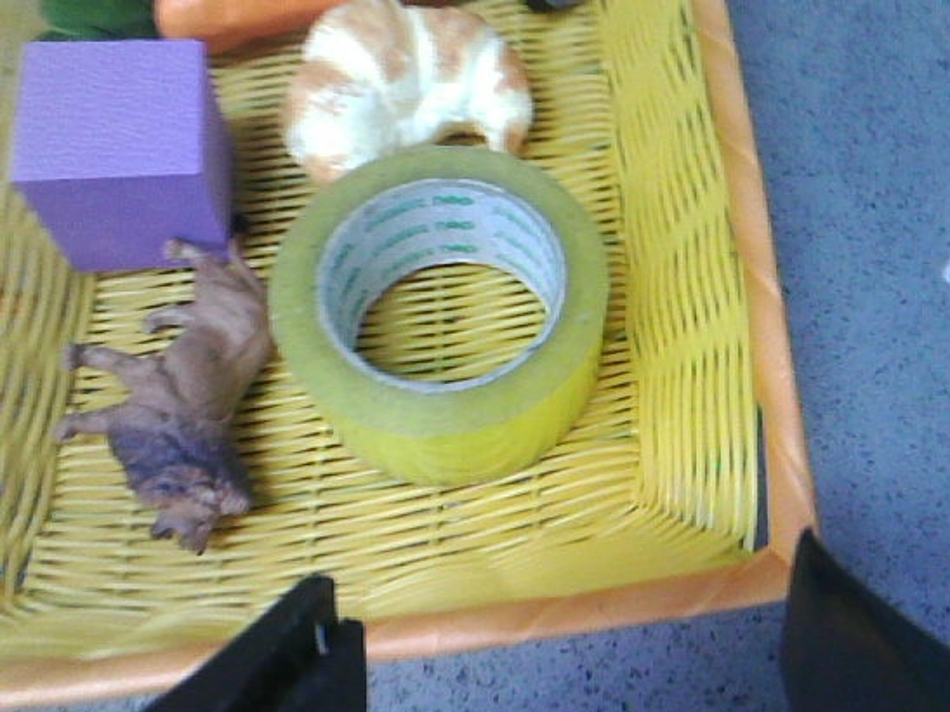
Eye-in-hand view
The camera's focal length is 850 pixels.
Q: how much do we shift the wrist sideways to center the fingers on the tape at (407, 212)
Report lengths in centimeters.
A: 5.6 centimeters to the left to line up with the tape at (407, 212).
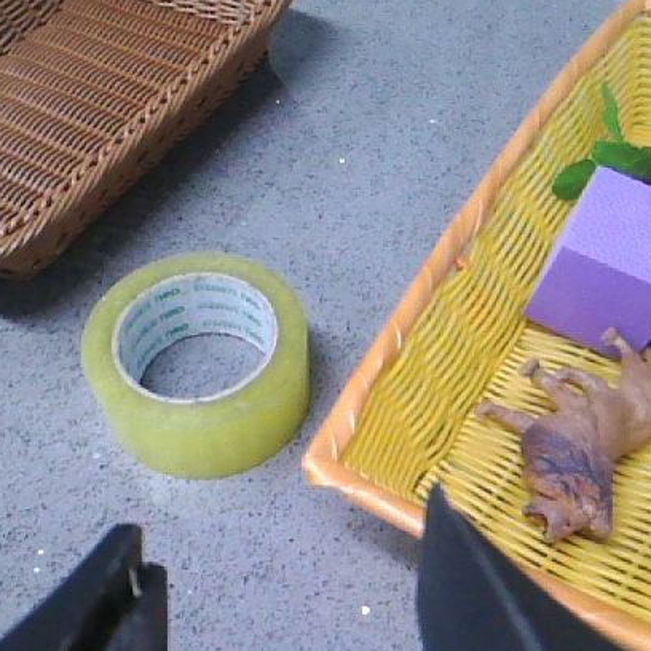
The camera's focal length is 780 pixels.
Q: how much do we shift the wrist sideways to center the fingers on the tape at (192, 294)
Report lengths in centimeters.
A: 4.7 centimeters to the left to line up with the tape at (192, 294).
